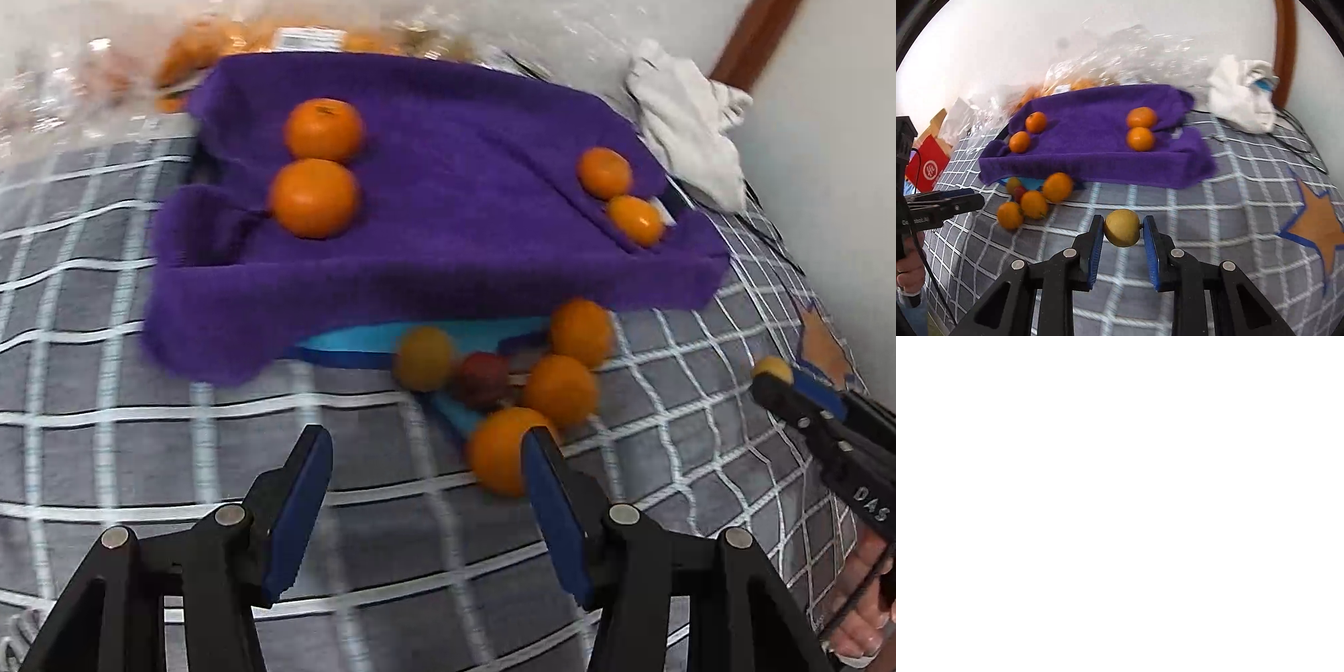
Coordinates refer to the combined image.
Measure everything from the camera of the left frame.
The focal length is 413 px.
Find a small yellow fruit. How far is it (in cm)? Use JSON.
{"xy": [774, 369], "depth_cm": 16.5}
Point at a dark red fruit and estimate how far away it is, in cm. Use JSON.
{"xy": [484, 379], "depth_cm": 16.2}
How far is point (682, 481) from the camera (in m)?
0.17
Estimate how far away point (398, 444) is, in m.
0.15
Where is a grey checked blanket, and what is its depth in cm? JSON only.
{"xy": [99, 400], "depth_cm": 12.6}
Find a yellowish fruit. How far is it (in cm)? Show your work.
Pixel: (425, 358)
Edge pixels: (423, 325), (423, 392)
Apparent size = 392 - 325 = 67 px
True size ~ 2.6 cm
Depth = focal length * true size / apparent size = 413 * 2.6 / 67 = 16.0 cm
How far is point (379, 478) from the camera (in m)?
0.14
